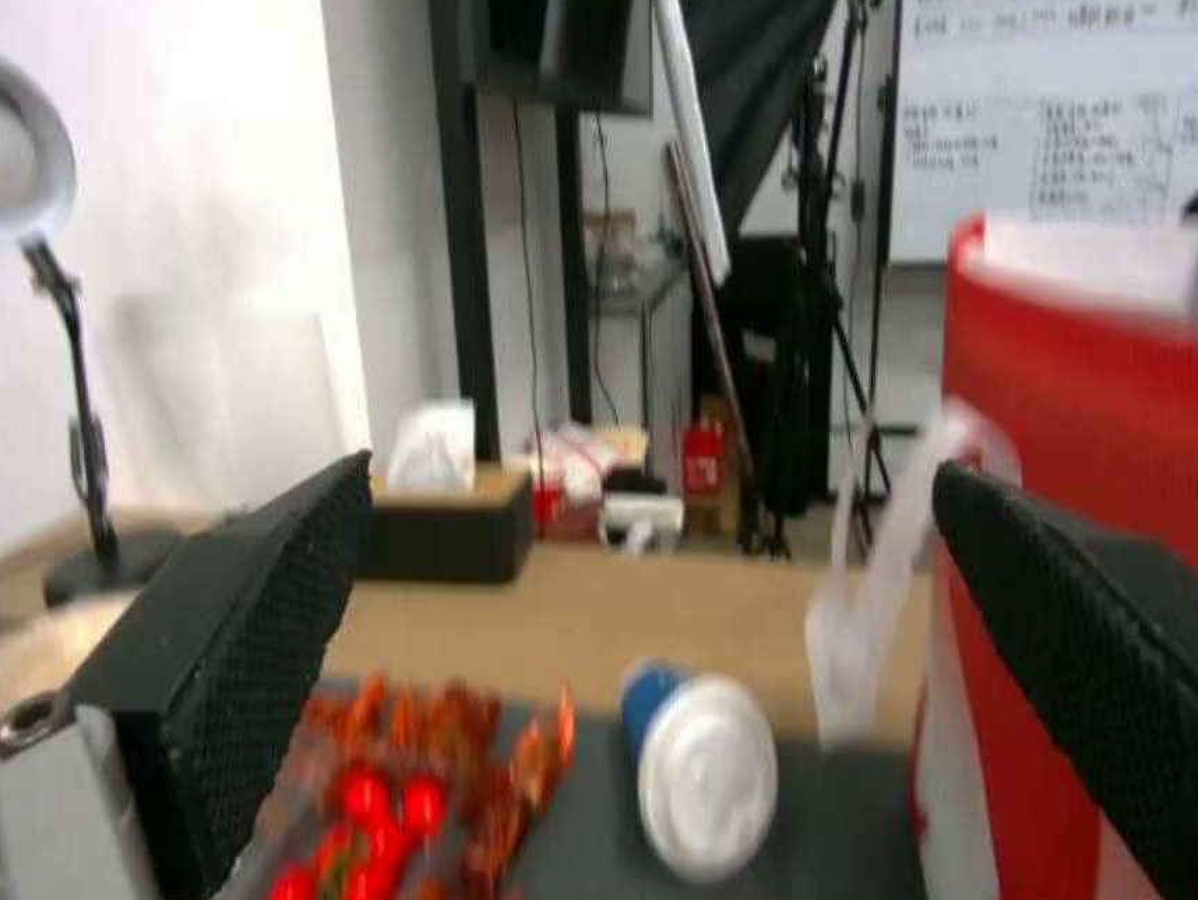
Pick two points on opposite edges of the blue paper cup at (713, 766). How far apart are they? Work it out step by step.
Physical size ≈ 8.8 cm
Endpoints: (635, 781), (777, 755)
Apparent size = sqrt((777 - 635)^2 + (781 - 755)^2) = 144 px
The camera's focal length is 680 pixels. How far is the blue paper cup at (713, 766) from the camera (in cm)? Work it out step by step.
Distance = focal length * physical size / apparent size = 680 * 8.8 / 144 = 41.6 cm
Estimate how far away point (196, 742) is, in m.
0.069
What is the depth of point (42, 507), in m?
1.024
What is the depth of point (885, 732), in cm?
51.5
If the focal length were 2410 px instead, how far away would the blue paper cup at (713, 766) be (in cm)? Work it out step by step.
Distance = focal length * physical size / apparent size = 2410 * 8.8 / 144 = 147.3 cm
